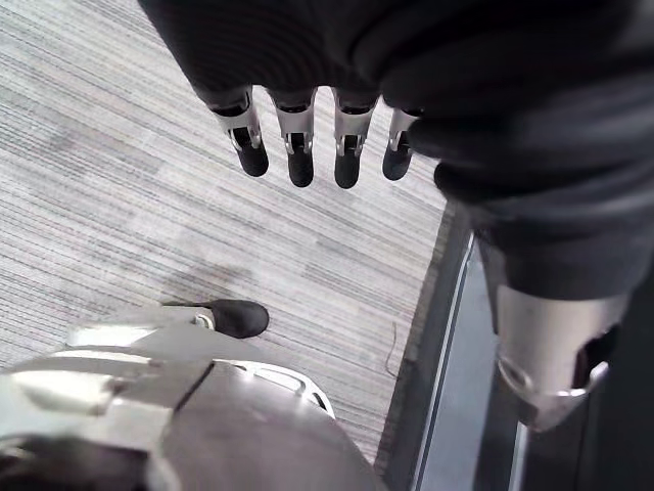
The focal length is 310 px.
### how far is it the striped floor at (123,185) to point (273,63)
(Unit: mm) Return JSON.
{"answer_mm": 570}

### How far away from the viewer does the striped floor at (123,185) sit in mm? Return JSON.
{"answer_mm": 528}

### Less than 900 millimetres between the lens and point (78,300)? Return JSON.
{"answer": true}

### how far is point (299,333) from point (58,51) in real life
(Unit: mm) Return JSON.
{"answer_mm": 650}

